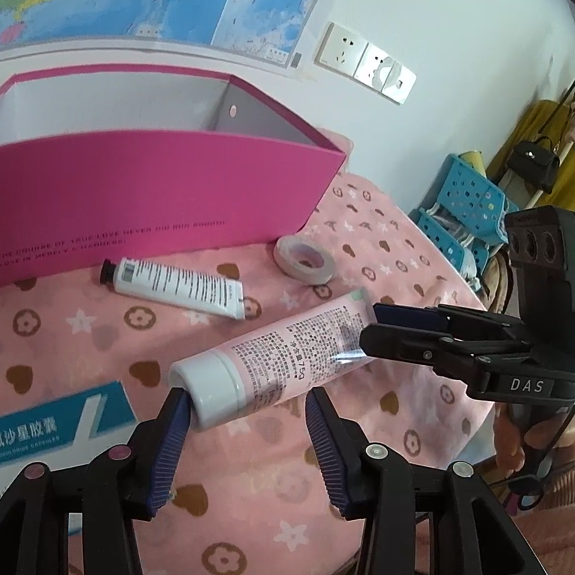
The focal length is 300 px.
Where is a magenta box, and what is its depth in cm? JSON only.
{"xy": [140, 203], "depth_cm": 17.7}
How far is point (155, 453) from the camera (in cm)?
7.7
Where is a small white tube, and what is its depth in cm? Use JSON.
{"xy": [177, 288], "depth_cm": 19.3}
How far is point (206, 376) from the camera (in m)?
0.116
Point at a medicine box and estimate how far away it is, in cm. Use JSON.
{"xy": [37, 443], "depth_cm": 10.6}
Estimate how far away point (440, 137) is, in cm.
57.9
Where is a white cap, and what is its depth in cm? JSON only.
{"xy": [211, 384], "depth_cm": 11.5}
